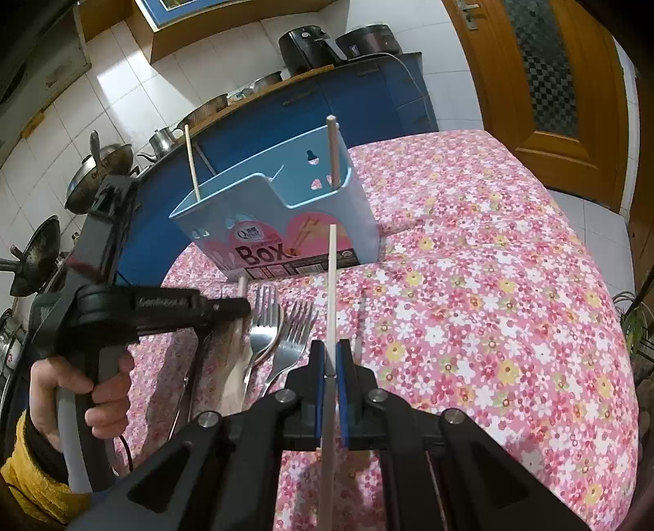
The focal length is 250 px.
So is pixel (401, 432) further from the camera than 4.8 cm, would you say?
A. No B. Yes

B

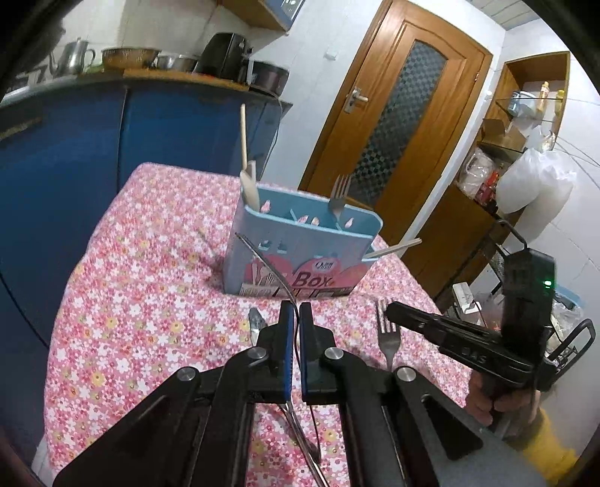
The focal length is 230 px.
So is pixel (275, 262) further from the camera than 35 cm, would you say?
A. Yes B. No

B

